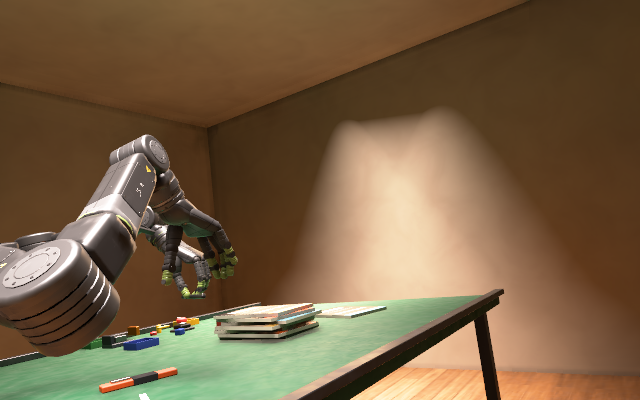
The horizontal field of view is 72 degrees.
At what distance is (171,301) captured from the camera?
449.6 centimetres

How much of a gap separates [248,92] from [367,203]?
1.624 metres

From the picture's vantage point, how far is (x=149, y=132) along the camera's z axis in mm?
4636

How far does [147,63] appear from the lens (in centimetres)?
355.2

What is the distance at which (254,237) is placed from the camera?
479.9 centimetres

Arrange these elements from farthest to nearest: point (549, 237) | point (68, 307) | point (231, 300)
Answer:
point (231, 300) → point (549, 237) → point (68, 307)

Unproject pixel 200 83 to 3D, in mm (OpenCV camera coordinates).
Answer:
(-1091, -1064, 4047)

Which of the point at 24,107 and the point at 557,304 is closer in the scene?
the point at 557,304

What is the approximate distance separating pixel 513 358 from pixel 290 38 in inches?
115.77

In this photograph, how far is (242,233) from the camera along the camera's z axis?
4.904 metres

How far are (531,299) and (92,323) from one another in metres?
3.333

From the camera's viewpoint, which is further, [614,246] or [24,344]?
[24,344]

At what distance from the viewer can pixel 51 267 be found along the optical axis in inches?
17.35

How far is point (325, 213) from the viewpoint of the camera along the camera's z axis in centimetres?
428.2

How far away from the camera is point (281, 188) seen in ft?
15.122

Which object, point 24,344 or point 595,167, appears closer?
point 595,167

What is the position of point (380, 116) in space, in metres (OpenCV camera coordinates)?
(0.544, -0.750, 3.982)

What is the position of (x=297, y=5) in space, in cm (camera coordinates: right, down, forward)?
(-15.3, -131.9, 300.4)

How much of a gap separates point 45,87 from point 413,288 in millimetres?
3546

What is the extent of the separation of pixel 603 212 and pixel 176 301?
384.6cm

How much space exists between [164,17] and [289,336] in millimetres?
2408

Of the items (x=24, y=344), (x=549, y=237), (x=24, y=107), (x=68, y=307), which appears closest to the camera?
(x=68, y=307)

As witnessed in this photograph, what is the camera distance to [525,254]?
10.679 ft
